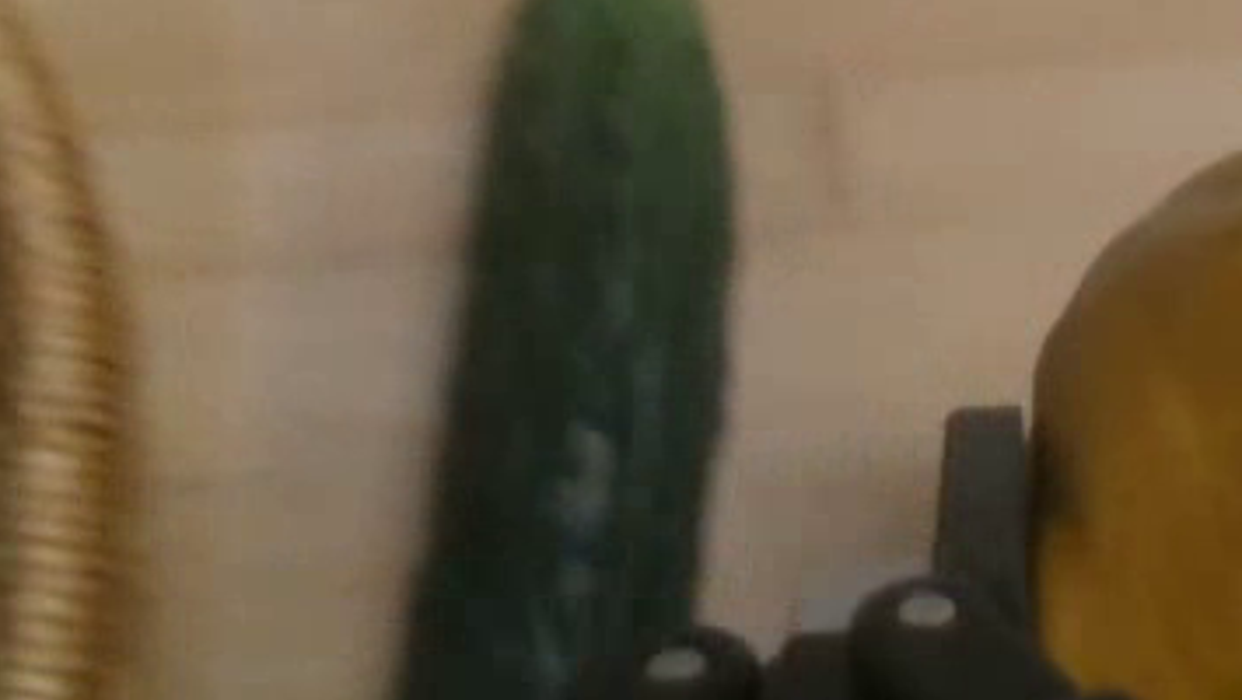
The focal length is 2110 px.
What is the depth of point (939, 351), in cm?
32.1
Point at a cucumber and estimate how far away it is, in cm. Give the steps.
Pixel: (589, 351)
Endpoints: (445, 436), (707, 480)
Size in the image = √((707 − 445)² + (480 − 436)²) = 266 px
Real size ≈ 3.7 cm
Depth = focal length × real size ÷ size in the image = 2110 × 3.7 ÷ 266 = 29.3 cm
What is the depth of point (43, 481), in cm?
24.7
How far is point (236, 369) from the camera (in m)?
0.325
